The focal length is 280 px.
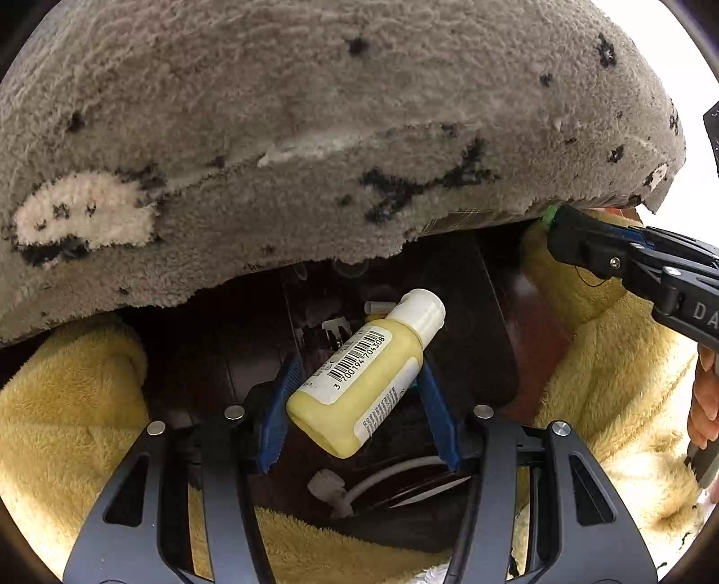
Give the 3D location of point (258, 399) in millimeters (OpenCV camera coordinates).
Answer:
(-34, 37, 83)

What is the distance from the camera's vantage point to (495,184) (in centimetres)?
16.4

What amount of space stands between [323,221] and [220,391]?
295 millimetres

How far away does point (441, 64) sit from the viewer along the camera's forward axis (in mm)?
76

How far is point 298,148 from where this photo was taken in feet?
0.321

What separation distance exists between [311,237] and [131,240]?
10.4 cm

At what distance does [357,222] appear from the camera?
162 millimetres

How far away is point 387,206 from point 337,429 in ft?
0.396

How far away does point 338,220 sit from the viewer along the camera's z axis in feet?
0.510

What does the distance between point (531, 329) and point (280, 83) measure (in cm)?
47.4

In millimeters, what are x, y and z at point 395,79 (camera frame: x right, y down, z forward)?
(13, -77, 80)

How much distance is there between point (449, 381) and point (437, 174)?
11.0 centimetres

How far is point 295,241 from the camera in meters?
0.163

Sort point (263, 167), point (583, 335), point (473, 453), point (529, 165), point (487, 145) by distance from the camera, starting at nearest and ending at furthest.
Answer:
1. point (473, 453)
2. point (263, 167)
3. point (487, 145)
4. point (529, 165)
5. point (583, 335)

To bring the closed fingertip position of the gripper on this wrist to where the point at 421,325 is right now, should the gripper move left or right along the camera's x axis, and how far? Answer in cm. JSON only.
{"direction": "right", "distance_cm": 2.7}

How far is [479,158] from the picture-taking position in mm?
135

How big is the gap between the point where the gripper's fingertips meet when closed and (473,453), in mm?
75

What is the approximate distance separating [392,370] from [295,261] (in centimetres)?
10.9

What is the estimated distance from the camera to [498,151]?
0.431 feet

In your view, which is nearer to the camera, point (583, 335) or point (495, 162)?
point (495, 162)

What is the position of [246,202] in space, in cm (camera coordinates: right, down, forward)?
(-5.2, -3.9, 11.5)

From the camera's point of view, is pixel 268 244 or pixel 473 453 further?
pixel 268 244

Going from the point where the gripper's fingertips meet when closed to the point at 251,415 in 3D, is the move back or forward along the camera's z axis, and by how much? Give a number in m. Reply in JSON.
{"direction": "back", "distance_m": 0.056}

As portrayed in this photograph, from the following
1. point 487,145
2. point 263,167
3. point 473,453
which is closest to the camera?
point 473,453

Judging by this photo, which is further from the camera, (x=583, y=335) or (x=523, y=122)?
(x=583, y=335)

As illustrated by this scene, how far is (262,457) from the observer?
0.062m

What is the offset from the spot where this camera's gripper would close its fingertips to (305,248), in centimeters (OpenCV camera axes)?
(-3.4, -6.1, 4.2)
